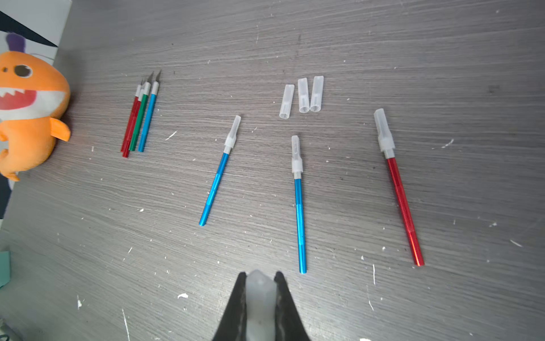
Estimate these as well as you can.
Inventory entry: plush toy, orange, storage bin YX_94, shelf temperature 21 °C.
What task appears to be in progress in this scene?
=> Possibly capping or sorting slender tools
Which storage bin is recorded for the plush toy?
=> YX_94
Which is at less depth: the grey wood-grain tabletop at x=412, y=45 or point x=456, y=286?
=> point x=456, y=286
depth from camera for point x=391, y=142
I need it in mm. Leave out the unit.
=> 192
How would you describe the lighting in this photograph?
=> Fairly even, soft lighting
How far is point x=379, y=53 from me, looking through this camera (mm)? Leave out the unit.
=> 220
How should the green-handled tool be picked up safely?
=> It should be grasped by its handle, keeping clear of the exposed tip.
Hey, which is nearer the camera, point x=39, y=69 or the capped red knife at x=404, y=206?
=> capped red knife at x=404, y=206
